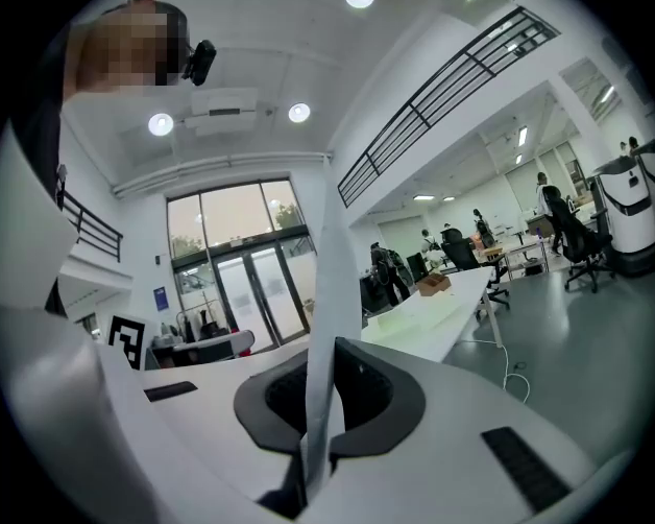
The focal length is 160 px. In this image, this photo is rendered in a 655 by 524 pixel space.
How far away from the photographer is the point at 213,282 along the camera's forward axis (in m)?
3.14

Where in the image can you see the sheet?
[325,311]

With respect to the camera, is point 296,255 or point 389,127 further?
point 296,255

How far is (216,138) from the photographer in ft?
10.28

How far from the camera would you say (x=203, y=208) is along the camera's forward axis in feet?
11.10

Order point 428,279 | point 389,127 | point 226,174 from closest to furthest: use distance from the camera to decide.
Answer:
point 428,279
point 389,127
point 226,174

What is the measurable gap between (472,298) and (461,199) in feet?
22.18

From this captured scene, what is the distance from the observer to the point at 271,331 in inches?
134.25

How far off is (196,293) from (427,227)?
26.908ft

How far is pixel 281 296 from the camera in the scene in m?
3.70

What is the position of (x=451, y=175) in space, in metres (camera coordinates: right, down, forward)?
(3.403, -2.414, 3.347)

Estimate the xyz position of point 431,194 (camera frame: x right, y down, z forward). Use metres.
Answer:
(3.244, -2.135, 4.182)

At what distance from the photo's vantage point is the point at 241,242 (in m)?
3.58

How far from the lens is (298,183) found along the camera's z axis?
4.40m

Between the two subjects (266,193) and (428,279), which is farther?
(266,193)

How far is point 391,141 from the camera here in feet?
9.07

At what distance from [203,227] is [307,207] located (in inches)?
108.50

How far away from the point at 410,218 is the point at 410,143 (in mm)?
3908
